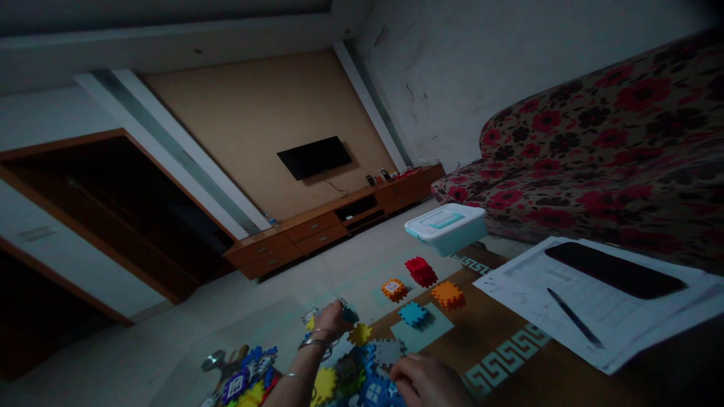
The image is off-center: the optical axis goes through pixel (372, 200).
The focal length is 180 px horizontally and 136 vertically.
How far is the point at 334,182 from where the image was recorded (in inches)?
90.68

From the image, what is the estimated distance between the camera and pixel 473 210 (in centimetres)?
60.6

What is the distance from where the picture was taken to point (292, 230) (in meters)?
1.795

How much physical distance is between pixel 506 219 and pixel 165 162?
2735 millimetres

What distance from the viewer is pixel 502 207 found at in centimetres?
90.6

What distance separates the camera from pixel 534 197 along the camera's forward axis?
815 mm

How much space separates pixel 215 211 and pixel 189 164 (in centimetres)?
66.0

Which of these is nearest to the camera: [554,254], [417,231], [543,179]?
[417,231]

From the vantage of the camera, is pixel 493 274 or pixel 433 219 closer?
pixel 493 274

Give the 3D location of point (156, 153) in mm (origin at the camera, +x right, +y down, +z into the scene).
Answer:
(-1903, -556, 1582)

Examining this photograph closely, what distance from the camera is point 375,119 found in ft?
7.391

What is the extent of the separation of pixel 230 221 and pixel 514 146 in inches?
111.47

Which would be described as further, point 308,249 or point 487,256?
point 308,249

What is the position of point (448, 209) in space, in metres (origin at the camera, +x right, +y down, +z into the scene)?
(0.298, 0.047, 0.691)

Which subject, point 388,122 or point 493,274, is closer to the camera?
point 493,274

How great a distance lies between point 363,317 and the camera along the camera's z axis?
0.954 meters

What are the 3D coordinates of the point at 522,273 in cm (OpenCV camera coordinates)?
(36.4, 23.5, 43.0)

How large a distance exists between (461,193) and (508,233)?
0.392m

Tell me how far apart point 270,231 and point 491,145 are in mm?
2464

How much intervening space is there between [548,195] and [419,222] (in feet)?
2.084

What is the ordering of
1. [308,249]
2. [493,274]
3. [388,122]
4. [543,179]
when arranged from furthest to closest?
1. [388,122]
2. [308,249]
3. [543,179]
4. [493,274]

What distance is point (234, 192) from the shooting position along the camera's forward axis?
6.235 feet

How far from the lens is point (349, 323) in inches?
16.57
